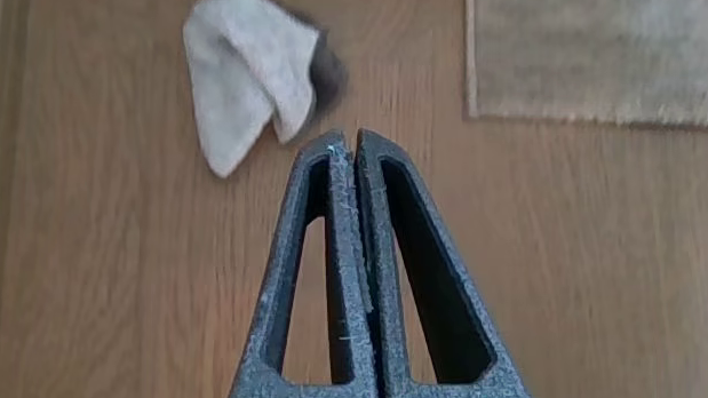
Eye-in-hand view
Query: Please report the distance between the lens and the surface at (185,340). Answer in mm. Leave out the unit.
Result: 629
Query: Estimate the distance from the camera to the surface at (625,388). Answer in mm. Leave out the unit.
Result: 660
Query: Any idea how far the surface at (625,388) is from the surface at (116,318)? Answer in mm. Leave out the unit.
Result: 438
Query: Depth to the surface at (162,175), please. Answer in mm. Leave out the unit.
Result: 644
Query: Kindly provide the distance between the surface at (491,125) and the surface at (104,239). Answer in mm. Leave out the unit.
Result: 354
